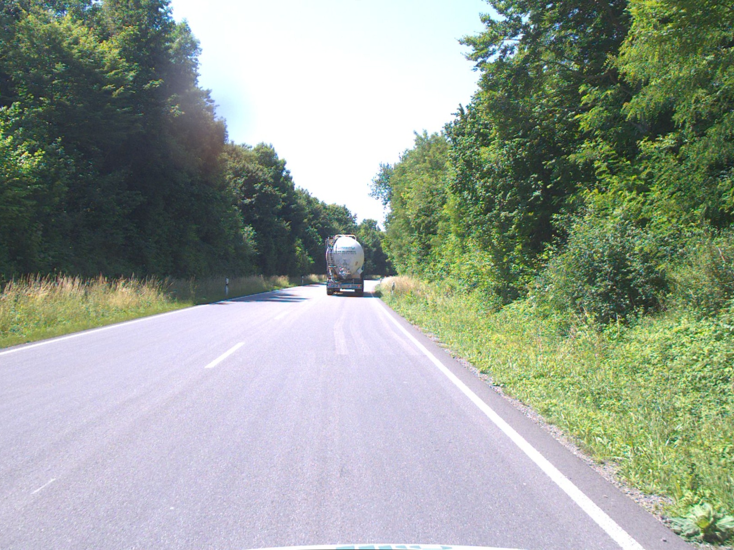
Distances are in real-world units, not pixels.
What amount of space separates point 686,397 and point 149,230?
34.7m

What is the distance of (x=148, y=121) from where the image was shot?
123 ft

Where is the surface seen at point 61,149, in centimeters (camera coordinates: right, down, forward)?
(-1418, -554, 3408)

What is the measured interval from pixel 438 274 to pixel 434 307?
21482 millimetres

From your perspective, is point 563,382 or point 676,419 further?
point 563,382

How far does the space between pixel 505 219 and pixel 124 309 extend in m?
13.4

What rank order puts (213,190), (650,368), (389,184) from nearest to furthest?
(650,368) → (213,190) → (389,184)

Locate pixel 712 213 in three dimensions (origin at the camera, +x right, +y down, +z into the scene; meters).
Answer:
(7.24, -1.23, 15.65)

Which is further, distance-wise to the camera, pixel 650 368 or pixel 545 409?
pixel 650 368

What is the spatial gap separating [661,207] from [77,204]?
27.0 m

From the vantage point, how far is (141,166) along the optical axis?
42467 mm

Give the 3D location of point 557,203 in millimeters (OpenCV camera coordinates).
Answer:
(6477, -2329, 25329)

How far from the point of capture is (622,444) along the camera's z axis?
22.4 ft

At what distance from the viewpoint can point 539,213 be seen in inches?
988

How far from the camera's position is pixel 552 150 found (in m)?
25.0

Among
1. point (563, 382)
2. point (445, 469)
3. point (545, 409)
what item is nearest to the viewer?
point (445, 469)

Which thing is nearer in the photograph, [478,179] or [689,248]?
[689,248]

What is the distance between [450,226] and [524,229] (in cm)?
2267

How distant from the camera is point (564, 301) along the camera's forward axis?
17.8 meters

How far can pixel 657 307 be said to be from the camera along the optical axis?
16.3m

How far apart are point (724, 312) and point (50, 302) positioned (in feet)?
51.9

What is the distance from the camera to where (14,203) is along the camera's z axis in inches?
1000

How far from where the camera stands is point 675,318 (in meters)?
13.5
